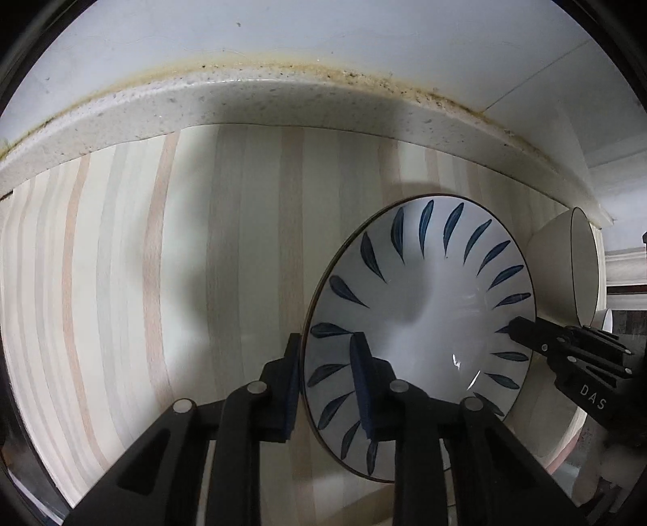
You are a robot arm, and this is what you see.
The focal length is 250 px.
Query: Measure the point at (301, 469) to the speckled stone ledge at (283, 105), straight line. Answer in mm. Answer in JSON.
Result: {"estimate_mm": 259}
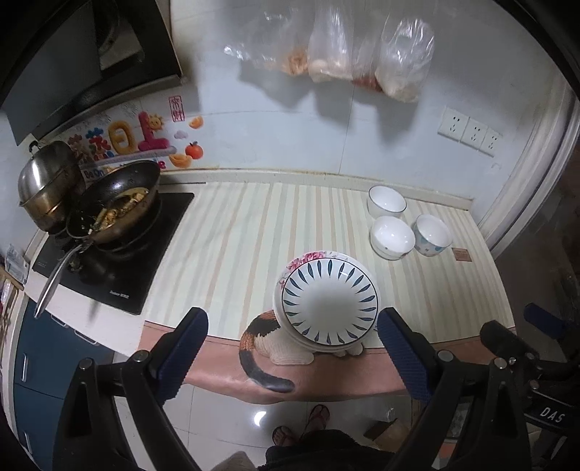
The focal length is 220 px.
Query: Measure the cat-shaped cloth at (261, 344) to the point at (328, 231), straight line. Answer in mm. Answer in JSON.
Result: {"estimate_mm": 315}
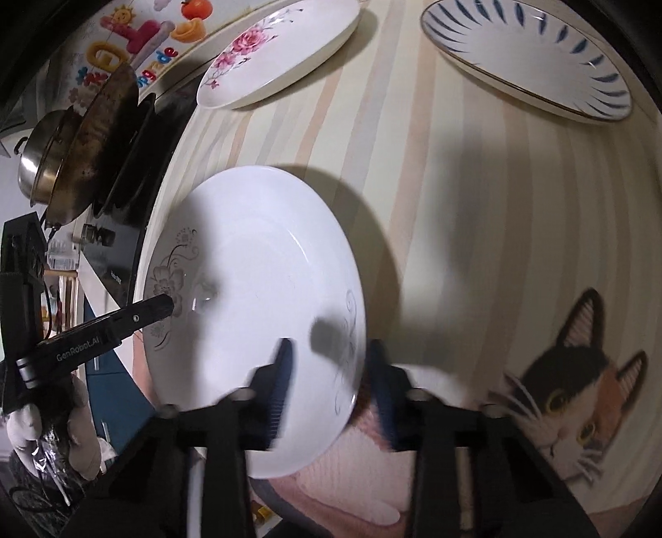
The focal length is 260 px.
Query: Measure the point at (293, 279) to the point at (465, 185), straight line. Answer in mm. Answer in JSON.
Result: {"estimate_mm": 115}
